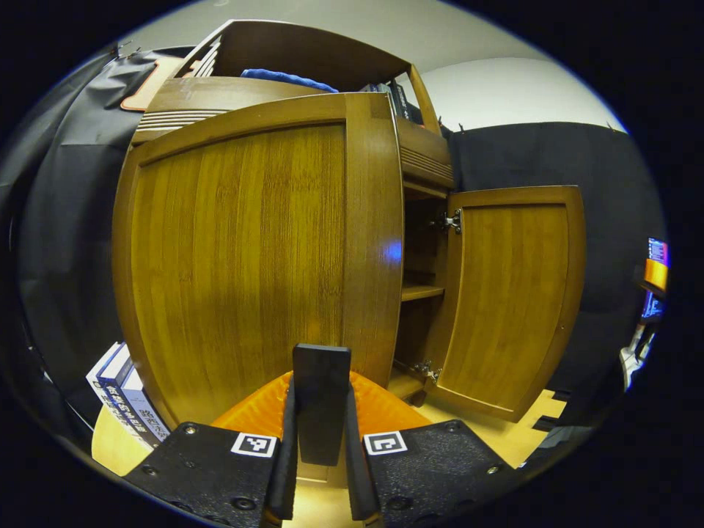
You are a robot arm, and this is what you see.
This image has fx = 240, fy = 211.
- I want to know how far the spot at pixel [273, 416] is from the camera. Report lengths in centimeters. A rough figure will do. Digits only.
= 8
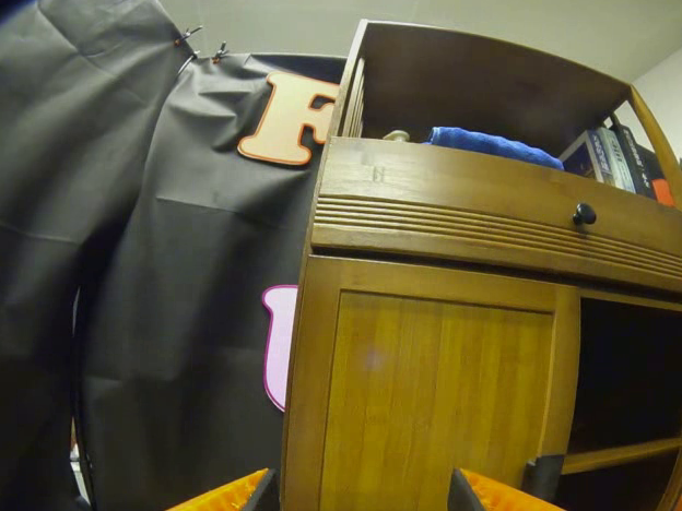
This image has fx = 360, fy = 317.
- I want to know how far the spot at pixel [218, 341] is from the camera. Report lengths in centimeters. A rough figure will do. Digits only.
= 58
